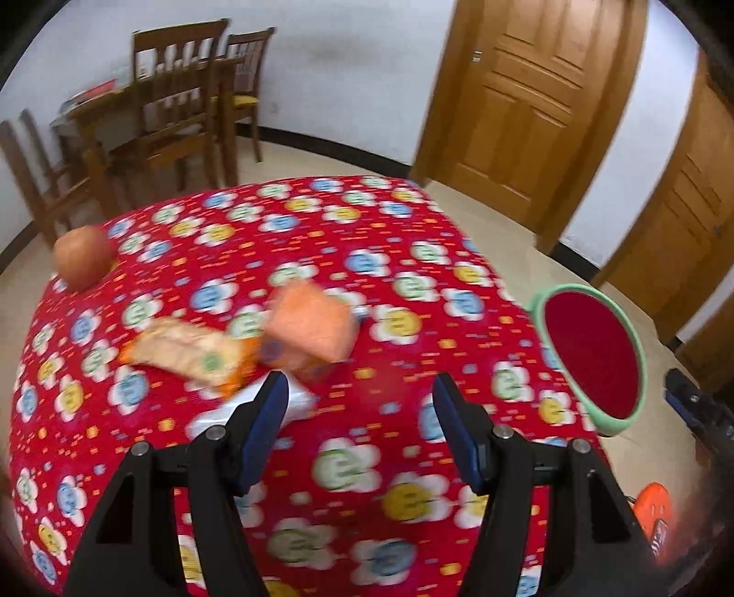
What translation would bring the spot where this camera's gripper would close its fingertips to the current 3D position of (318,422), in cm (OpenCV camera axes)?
(-2.8, 4.0, 3.4)

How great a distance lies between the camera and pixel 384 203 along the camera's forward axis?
0.347 m

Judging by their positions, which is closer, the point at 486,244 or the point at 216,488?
the point at 216,488

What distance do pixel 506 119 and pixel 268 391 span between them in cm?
179.6

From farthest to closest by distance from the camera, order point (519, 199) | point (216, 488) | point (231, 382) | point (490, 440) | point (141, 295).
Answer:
point (519, 199)
point (141, 295)
point (231, 382)
point (490, 440)
point (216, 488)

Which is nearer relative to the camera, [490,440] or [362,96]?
[490,440]

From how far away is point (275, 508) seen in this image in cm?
12.4

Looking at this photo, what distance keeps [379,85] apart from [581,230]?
1413 millimetres

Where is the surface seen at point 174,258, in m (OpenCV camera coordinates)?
(-0.190, -0.045, 0.235)

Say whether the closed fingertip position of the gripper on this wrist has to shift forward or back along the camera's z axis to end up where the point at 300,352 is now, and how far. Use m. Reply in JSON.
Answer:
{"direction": "forward", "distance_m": 0.020}

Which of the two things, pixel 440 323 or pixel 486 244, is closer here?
pixel 440 323

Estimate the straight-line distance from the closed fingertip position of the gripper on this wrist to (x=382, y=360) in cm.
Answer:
7.2

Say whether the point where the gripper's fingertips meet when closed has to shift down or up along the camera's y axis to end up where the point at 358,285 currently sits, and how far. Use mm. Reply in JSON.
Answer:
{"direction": "up", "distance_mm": 50}

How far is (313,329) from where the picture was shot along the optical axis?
155 millimetres

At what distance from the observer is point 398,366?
0.200 meters

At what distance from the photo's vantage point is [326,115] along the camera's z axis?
153.4 centimetres

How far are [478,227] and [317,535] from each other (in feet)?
5.211

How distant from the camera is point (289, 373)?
0.559 ft

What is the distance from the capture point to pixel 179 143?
81.6 centimetres

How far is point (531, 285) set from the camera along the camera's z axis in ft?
3.956

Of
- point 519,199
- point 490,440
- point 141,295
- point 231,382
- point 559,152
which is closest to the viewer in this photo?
point 490,440

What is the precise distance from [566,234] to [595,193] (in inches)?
12.47

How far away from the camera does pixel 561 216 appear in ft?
4.053

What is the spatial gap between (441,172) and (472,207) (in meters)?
0.321

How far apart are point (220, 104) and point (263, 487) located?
1.471m

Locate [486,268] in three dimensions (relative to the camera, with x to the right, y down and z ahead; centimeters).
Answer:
(13.5, -3.8, 29.1)

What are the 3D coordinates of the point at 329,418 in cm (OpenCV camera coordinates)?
(-2.2, 7.3, 16.8)
